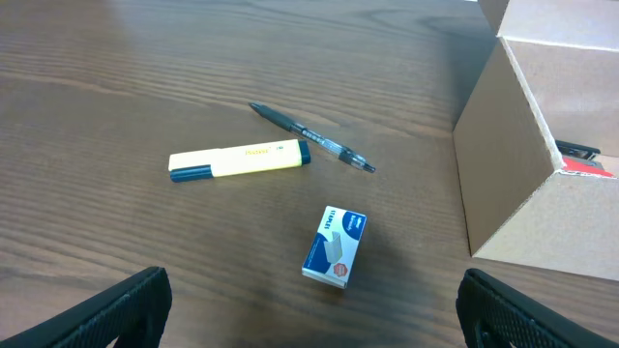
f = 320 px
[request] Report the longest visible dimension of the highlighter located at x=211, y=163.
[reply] 116 mm.
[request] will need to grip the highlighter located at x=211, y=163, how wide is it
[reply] 22 mm.
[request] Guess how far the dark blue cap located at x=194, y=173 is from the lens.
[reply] 256 mm.
